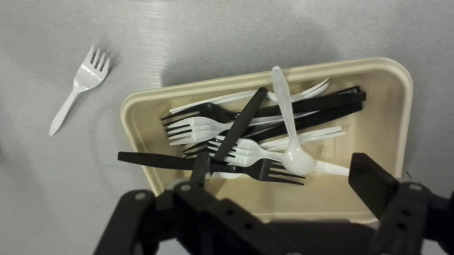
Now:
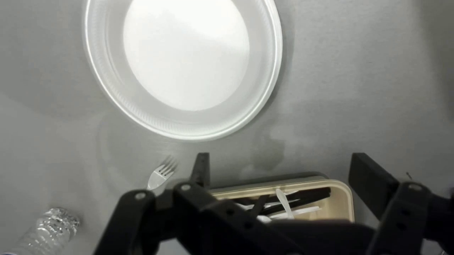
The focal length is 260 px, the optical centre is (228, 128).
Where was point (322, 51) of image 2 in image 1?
out of view
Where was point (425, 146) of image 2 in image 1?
out of view
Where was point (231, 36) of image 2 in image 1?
out of view
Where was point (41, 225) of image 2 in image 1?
out of view
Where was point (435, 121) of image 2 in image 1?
out of view
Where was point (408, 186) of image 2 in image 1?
on the gripper
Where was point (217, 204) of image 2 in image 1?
on the gripper
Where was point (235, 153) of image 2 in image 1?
[212, 28]
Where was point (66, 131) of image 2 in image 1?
out of view
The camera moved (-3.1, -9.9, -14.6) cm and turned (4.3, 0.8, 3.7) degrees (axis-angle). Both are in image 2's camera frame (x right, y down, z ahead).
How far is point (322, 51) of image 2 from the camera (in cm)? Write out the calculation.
Same point in image 1: out of view, so can't triangulate
Depth by eye ≈ 28.8 cm
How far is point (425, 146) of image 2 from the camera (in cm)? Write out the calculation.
Same point in image 1: out of view, so can't triangulate
Depth by eye ≈ 32.4 cm
